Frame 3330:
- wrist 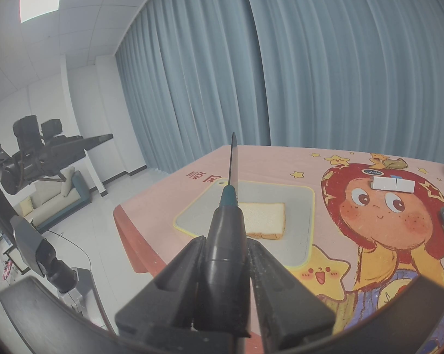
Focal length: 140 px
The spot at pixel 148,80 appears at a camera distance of 168 cm.
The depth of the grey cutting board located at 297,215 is 23 cm.
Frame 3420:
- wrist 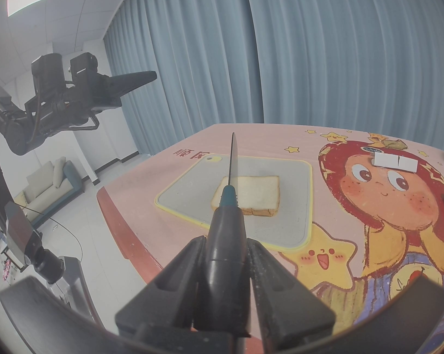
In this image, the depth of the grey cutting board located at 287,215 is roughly 17 cm.
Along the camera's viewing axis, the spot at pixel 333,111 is 69 cm out.
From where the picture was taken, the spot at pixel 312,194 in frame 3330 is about 26 cm away.
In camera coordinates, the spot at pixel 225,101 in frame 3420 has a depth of 113 cm.
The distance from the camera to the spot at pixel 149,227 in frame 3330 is 28 cm.
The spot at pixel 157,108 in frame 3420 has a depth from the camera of 174 cm.
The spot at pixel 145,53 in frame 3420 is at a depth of 126 cm.
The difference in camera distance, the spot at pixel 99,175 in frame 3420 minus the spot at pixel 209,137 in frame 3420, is 207 cm.
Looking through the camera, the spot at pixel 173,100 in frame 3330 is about 156 cm away.
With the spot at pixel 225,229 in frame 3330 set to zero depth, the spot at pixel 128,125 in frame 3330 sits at 267 cm.
